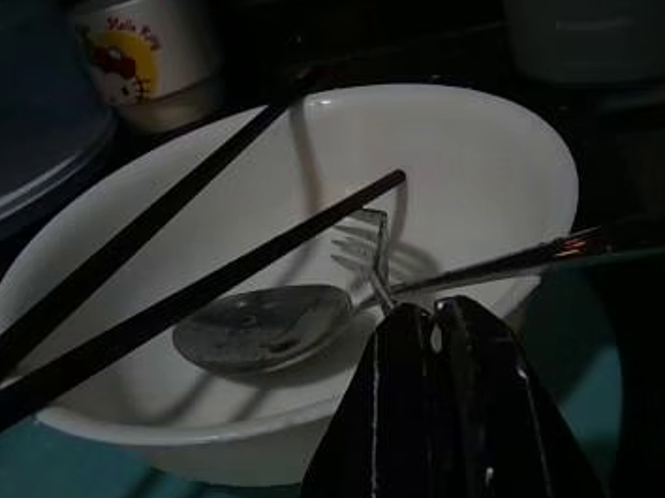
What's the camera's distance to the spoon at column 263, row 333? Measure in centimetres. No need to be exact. Approx. 20 cm
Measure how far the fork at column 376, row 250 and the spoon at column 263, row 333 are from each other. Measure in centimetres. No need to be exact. Approx. 5 cm
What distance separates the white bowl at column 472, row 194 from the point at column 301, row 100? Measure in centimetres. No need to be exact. Approx. 8 cm
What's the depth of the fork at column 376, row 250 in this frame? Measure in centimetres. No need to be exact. Approx. 23 cm
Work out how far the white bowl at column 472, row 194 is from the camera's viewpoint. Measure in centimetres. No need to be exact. Approx. 22 cm
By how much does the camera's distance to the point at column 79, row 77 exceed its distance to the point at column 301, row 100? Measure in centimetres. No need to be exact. Approx. 16 cm
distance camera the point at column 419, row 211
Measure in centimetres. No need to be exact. Approx. 23 cm
